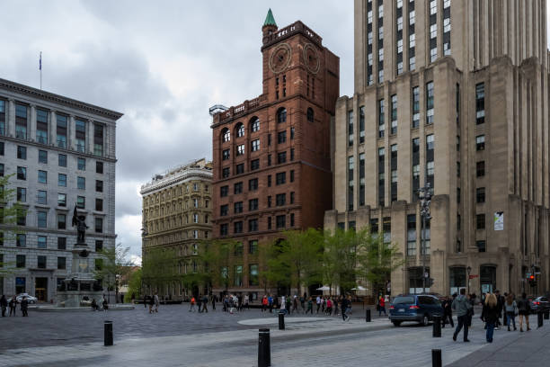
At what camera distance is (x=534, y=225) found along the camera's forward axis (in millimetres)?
74688

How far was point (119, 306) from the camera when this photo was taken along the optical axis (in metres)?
57.8

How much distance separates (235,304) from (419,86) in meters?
38.4

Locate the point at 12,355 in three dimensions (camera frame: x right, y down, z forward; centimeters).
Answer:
(-804, 526, 1736)

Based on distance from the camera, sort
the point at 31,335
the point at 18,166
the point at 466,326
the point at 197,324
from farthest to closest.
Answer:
the point at 18,166
the point at 197,324
the point at 31,335
the point at 466,326

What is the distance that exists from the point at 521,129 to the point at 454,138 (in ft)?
34.1

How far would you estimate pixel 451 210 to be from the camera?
6900 centimetres

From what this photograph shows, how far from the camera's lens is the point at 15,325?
105 feet

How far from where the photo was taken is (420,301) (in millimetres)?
30703

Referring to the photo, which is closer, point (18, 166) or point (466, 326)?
point (466, 326)

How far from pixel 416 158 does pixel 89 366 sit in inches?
2509

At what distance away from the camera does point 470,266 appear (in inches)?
2498

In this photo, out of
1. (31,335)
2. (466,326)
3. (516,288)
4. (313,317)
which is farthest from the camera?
(516,288)

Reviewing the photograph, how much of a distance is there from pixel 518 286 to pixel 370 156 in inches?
992

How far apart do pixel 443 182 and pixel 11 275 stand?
55.6m

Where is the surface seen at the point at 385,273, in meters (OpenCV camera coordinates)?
(13.25, 10.67, 67.75)

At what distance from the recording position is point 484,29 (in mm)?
78375

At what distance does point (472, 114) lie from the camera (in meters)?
73.1

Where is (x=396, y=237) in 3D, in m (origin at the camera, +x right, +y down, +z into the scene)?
(15.43, 6.78, 71.94)

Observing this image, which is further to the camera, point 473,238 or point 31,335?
point 473,238

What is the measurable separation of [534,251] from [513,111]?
61.0 ft

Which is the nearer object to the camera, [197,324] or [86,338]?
[86,338]

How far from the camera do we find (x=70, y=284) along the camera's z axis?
50.3 metres
